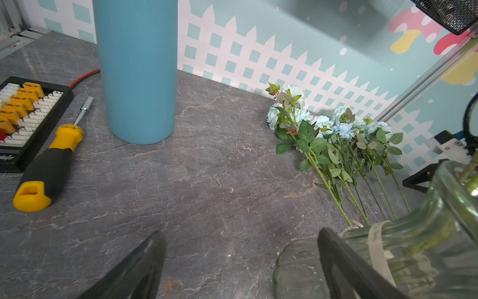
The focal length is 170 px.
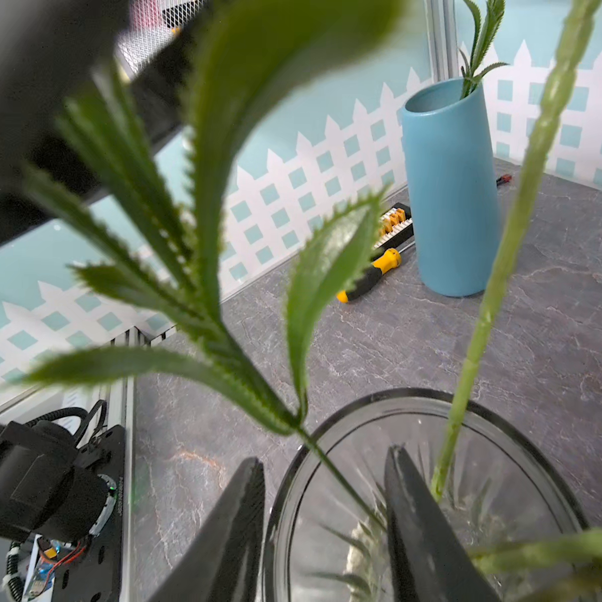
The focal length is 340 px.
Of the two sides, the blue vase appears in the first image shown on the left.
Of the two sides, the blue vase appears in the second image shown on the right.
